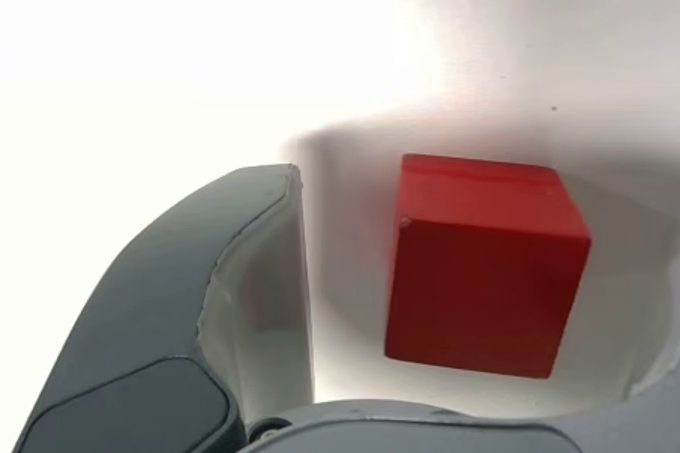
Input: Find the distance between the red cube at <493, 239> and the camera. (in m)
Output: Its depth is about 0.123m.
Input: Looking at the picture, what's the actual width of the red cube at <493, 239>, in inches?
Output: The red cube at <493, 239>: about 1.5in.
